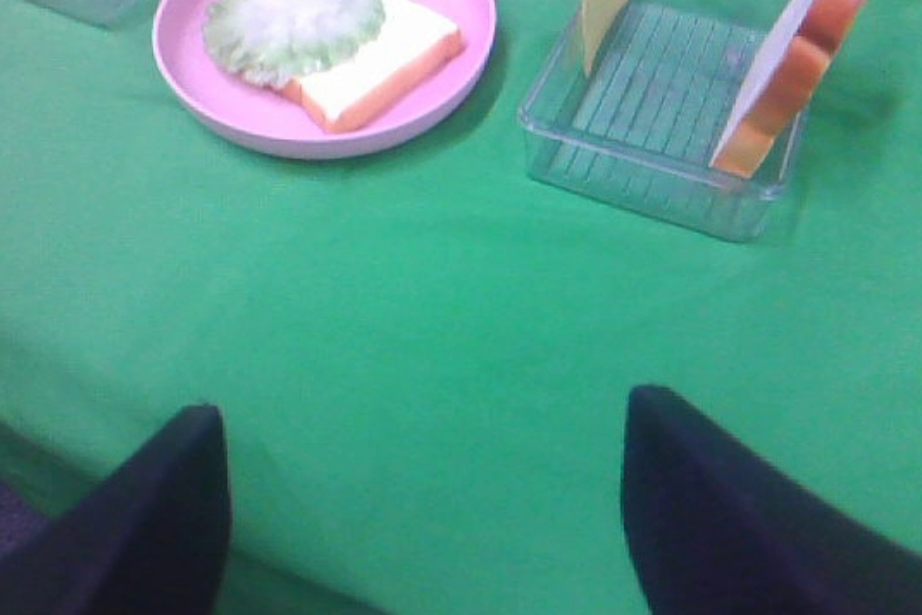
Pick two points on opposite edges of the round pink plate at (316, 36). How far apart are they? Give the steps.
Real size ≈ 20.2 cm
Opposite edges: (154, 36), (493, 36)
Size in the image = 493 − 154 = 339 px
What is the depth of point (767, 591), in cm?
7.8
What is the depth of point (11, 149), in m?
0.505
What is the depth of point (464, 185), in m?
0.472
